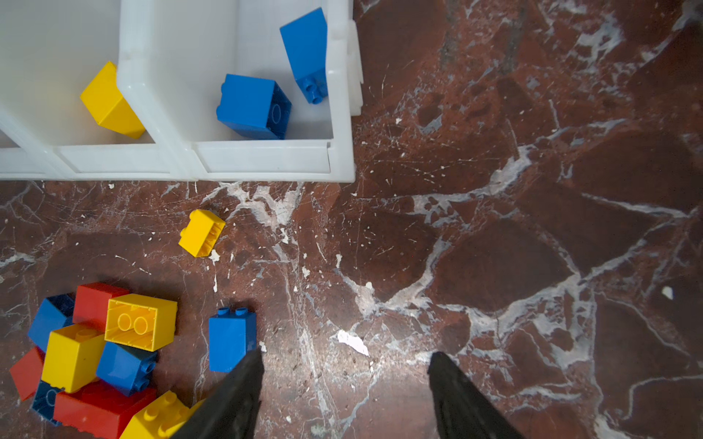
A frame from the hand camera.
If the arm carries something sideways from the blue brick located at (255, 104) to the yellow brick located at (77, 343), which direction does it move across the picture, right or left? Left
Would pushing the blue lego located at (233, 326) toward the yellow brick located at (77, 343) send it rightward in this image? No
